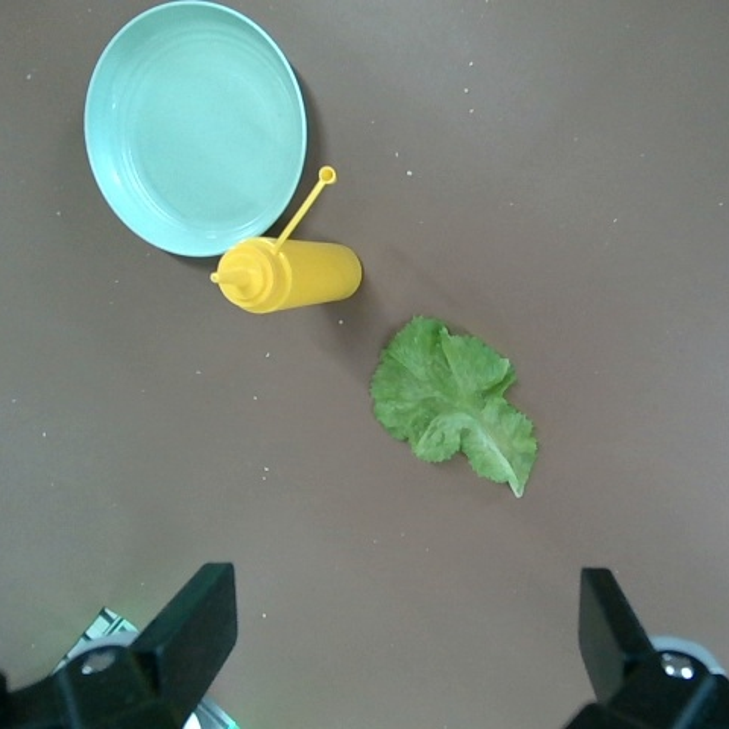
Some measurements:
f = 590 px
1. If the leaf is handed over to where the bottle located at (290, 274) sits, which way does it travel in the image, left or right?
left
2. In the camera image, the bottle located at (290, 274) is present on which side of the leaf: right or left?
left
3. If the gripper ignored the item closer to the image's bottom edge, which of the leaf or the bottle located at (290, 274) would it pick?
the bottle
